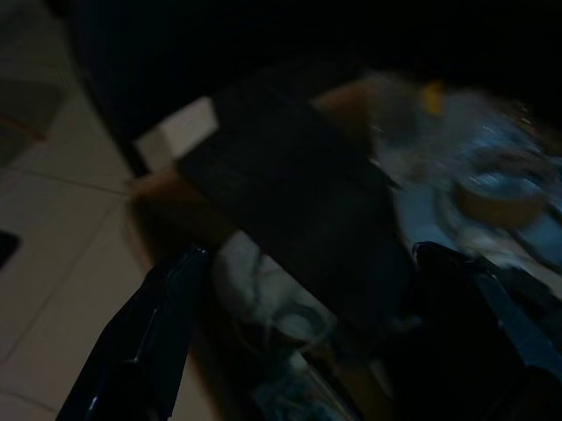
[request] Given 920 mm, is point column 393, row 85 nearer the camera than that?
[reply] yes
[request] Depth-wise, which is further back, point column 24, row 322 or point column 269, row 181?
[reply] point column 24, row 322
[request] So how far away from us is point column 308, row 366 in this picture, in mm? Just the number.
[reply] 355
